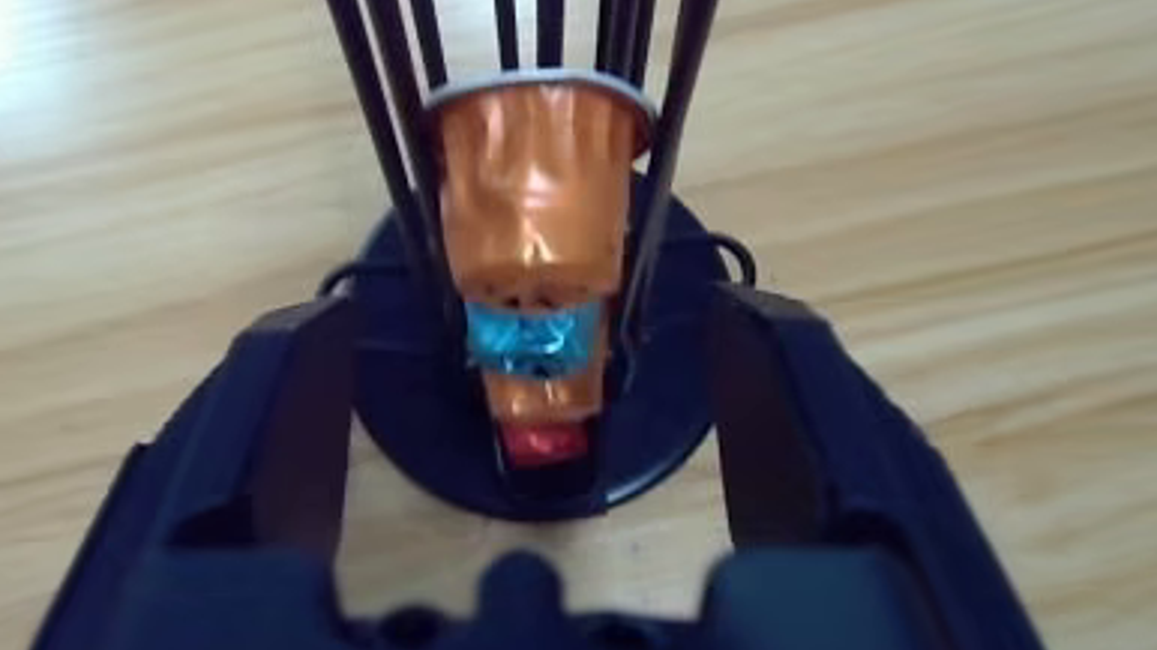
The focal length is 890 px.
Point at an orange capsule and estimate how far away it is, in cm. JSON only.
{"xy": [535, 202], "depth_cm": 11.6}
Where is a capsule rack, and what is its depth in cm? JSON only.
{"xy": [403, 369], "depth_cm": 24.0}
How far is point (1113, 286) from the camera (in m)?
0.252
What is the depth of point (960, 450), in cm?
23.7
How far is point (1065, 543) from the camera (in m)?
0.228
